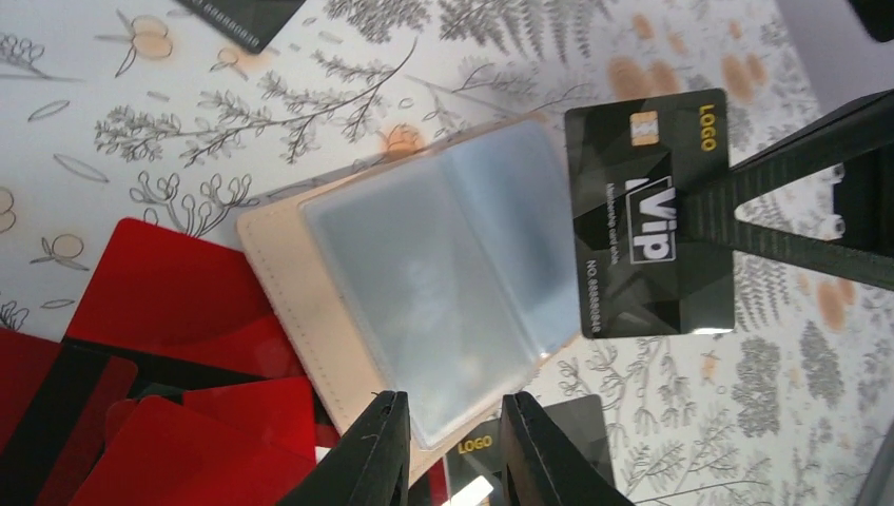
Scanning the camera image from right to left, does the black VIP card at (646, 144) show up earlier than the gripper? Yes
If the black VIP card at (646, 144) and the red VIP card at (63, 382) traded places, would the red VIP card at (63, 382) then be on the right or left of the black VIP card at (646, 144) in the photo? Right
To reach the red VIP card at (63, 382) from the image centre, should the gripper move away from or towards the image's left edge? Towards
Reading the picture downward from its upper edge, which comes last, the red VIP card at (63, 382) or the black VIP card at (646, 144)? The red VIP card
